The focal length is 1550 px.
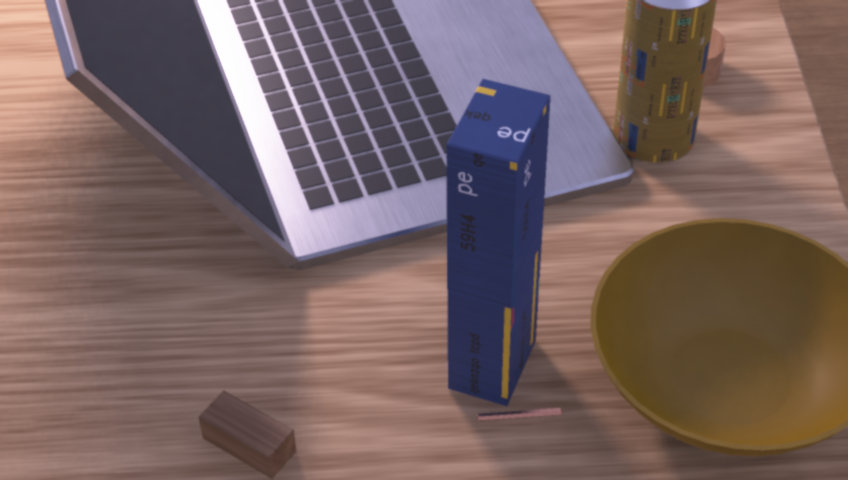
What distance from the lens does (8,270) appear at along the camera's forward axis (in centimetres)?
94.3

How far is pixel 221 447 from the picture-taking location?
84.9cm

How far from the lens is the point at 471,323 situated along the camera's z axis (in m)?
0.82

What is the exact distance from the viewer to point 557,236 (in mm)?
955

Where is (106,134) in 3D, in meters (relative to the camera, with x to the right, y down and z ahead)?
(-0.210, -0.070, 1.024)

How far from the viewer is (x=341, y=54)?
3.461 ft

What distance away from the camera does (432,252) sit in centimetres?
94.8

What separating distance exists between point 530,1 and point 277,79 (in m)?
0.19

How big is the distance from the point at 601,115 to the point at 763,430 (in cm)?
25.8

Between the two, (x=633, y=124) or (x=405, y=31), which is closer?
(x=633, y=124)

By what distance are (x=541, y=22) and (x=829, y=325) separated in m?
0.32

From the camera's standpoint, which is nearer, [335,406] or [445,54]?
[335,406]

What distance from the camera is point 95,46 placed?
0.82 metres

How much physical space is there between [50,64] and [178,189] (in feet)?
0.53

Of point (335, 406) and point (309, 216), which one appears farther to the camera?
point (309, 216)

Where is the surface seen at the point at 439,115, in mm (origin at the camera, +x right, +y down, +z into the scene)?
(10, -82, 1012)

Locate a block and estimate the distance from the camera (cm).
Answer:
(247, 434), 83.2 cm

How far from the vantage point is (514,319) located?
0.82 m
